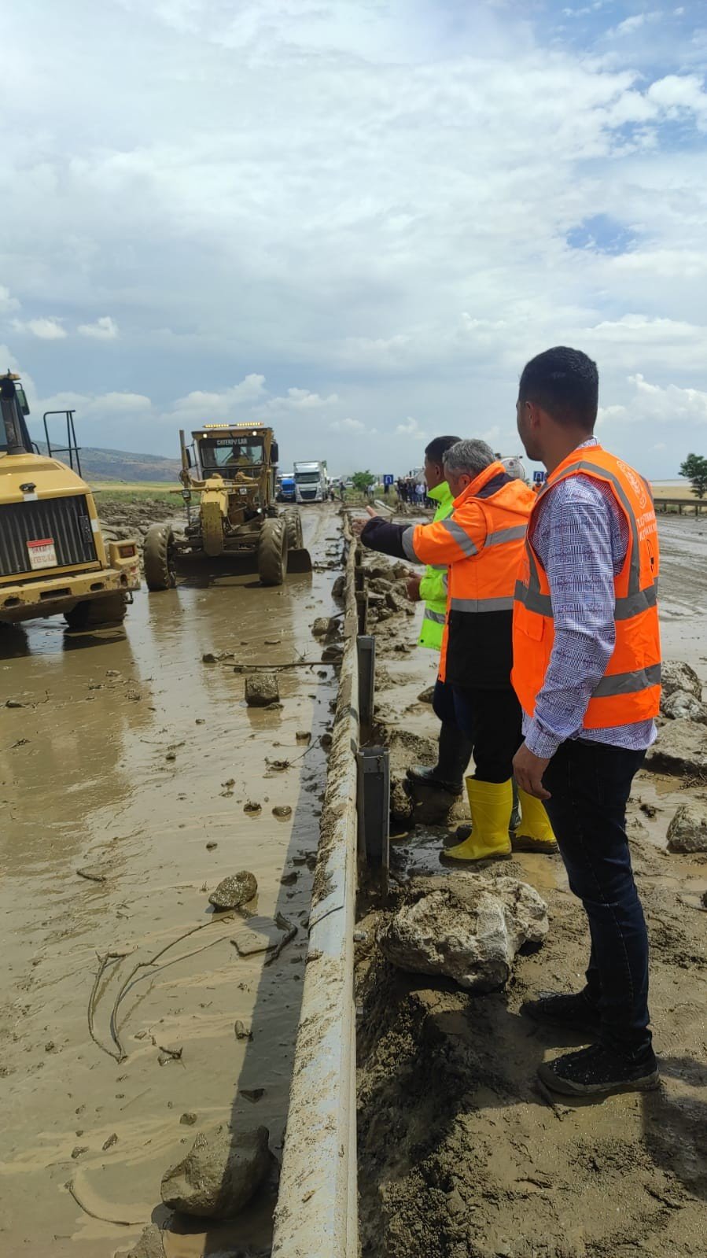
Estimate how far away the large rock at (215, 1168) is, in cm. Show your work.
Endpoints: (163, 1175), (266, 1175)
True size ~ 27.2 cm
Size in the image = 266 - 163 = 103 px
Focal length ~ 780 px
Depth = focal length * true size / size in the image = 780 * 27.2 / 103 = 206.0 cm
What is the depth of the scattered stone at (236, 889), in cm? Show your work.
Endpoints: (209, 905), (257, 881)
True size ~ 24.1 cm
Size in the image = sqrt((257 - 209)**2 + (905 - 881)**2) = 54 px
Depth = focal length * true size / size in the image = 780 * 24.1 / 54 = 348.1 cm
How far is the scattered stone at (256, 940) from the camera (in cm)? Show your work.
Endpoints: (232, 945), (283, 931)
True size ~ 21.8 cm
Size in the image = sqrt((283 - 232)**2 + (945 - 931)**2) = 53 px
Depth = focal length * true size / size in the image = 780 * 21.8 / 53 = 320.8 cm
